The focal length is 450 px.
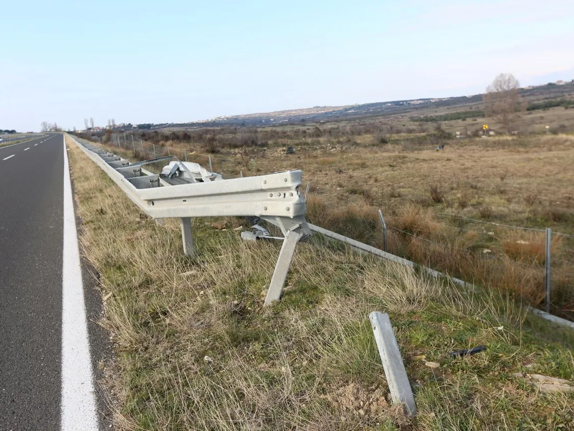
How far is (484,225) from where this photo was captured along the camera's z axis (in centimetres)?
978

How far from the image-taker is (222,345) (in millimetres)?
3336

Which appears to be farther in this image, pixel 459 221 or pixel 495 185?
pixel 495 185

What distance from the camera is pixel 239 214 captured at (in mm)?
4136

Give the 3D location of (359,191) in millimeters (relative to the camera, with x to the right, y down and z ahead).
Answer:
(2393, -803, 14965)

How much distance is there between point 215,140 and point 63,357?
1470 inches

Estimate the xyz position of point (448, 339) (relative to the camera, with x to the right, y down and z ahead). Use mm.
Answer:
(1122, 862, 3128)

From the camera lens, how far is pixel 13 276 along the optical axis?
17.8 ft

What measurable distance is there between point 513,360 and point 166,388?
7.21 feet

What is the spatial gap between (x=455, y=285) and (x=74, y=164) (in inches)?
797

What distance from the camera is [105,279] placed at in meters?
4.91

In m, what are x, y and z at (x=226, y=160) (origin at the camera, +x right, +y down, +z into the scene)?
(-3.67, -3.31, 27.53)

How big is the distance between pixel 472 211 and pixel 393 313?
8.96m

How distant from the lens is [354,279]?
4.49 metres

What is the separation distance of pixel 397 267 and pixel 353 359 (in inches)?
76.9

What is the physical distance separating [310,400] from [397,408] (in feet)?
1.61

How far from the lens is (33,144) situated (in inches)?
2056

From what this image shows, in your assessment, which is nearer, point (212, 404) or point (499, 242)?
point (212, 404)

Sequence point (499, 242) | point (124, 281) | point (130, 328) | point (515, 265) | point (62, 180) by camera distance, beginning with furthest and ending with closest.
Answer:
1. point (62, 180)
2. point (499, 242)
3. point (515, 265)
4. point (124, 281)
5. point (130, 328)

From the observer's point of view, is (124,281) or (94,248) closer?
(124,281)

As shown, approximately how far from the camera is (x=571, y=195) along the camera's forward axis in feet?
44.0

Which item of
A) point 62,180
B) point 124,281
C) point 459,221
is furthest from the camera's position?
point 62,180

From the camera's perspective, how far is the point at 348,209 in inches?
385
